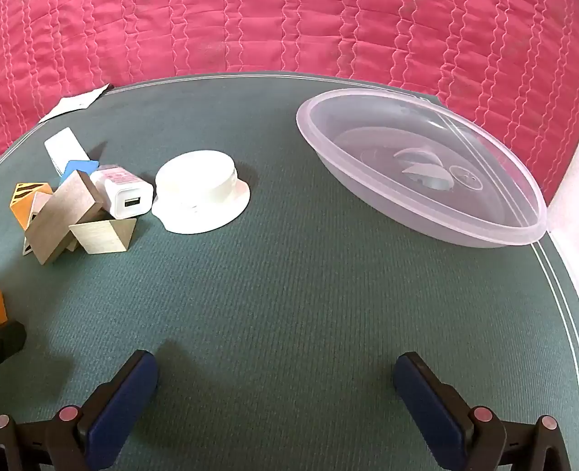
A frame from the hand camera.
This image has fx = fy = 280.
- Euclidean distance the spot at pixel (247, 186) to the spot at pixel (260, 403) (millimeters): 132
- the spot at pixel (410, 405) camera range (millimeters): 84
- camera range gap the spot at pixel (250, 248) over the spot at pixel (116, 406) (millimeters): 90
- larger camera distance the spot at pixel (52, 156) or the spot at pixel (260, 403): spot at pixel (52, 156)
